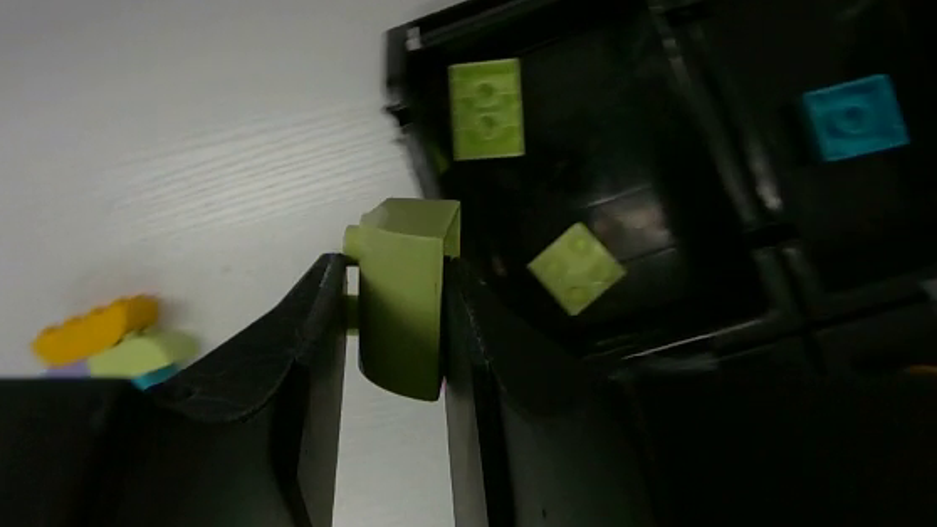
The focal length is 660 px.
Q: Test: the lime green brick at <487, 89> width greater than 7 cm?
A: No.
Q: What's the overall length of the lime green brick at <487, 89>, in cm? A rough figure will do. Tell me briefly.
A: Along its longest axis, the lime green brick at <487, 89> measures 5 cm.
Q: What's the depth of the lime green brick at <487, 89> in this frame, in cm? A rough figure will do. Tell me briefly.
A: From the lens, the lime green brick at <487, 89> is about 32 cm away.
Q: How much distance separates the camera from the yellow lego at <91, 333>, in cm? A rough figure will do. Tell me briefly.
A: The range from the camera to the yellow lego at <91, 333> is 35 cm.
